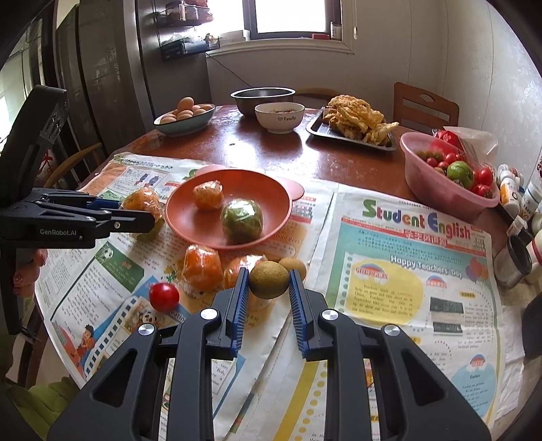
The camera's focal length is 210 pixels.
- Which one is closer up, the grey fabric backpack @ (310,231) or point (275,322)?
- No grey fabric backpack in this image.
